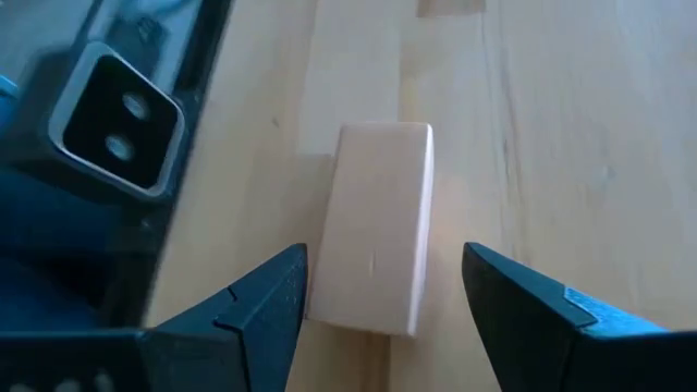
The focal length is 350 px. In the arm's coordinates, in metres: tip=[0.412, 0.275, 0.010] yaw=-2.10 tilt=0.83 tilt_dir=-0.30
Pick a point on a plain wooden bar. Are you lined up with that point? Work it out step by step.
Plain wooden bar: pixel (375, 222)
Spot straight below the gripper: (389, 257)
Error right in the picture ≈ -0.001 m
Error up in the picture ≈ 0.006 m
Picture right, in the arm's axes = (cos(yaw), sin(yaw)) = (cos(-2.10), sin(-2.10)) = (-0.505, -0.863)
Picture up, in the arm's axes = (-sin(yaw), cos(yaw)) = (0.863, -0.505)
Move = error right * picture right + error up * picture up = -0.001 * (-0.505, -0.863) + 0.006 * (0.863, -0.505) = (0.006, -0.002) m
New position = tip + move = (0.412, 0.275) + (0.006, -0.002) = (0.418, 0.273) m
Length of the move = sqrt(0.006^2 + (-0.002)^2) = 0.006 m
Lined up (within 0.02 m)? 0.006 < 0.02, so yes
